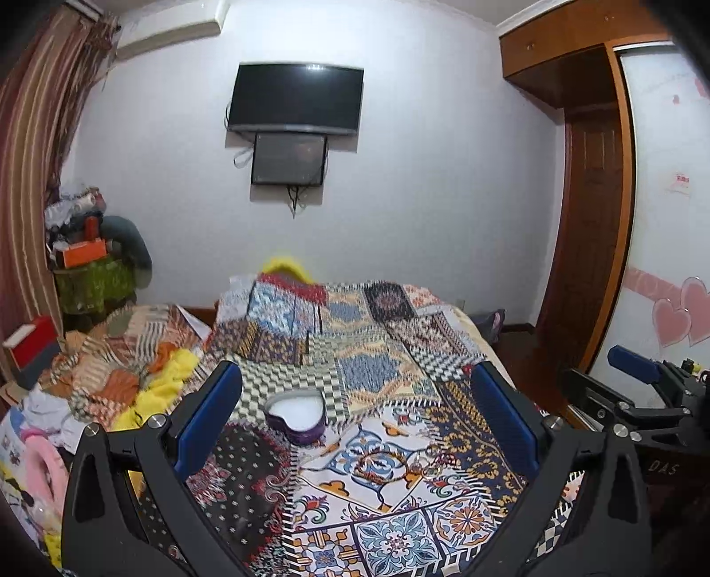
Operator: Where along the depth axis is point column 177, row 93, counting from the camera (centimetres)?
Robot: That's 106.9 centimetres.
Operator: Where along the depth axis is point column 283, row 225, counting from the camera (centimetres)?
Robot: That's 147.8 centimetres.
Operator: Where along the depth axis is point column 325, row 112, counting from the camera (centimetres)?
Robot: That's 124.8 centimetres.
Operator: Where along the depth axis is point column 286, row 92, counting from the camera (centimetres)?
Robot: That's 116.9 centimetres.
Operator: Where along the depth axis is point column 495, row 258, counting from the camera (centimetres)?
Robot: That's 179.3 centimetres.
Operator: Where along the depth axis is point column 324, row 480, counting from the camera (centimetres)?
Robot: That's 25.4 centimetres.
